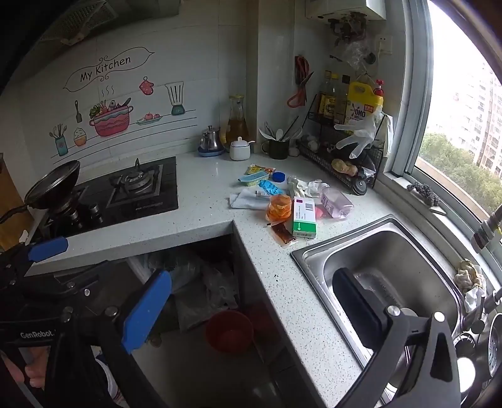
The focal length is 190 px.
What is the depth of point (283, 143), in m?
0.774
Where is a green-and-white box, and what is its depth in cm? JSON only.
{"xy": [303, 217], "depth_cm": 45.9}
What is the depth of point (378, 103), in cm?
46.7
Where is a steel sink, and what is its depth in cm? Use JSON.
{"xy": [300, 251], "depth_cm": 40.8}
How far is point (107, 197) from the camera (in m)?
0.552
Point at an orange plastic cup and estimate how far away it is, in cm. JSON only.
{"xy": [279, 207], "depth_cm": 46.1}
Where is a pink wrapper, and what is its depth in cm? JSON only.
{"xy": [319, 213], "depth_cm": 51.6}
